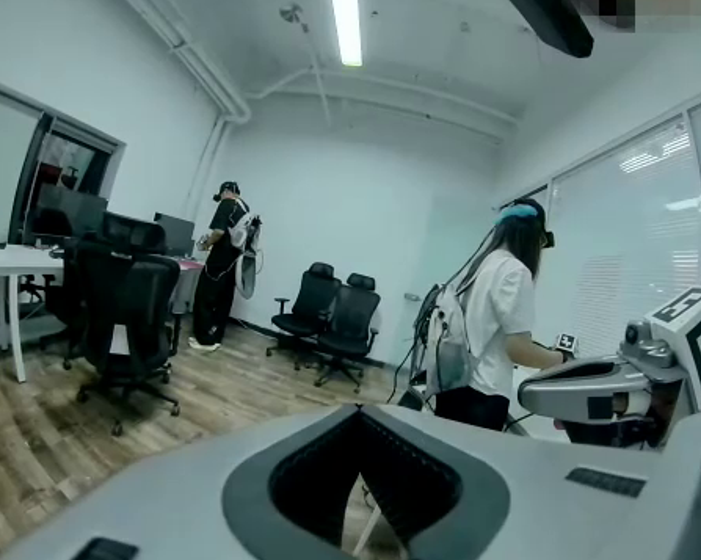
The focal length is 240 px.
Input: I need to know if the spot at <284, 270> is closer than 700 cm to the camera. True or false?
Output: True
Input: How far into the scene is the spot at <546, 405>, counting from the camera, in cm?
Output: Around 12.8 cm
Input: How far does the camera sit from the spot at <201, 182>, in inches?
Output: Around 109.2 in
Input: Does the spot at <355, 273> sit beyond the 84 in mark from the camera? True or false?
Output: True
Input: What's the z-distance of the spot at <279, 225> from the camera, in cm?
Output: Around 299.1 cm
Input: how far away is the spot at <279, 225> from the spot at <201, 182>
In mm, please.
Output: Around 1240 mm
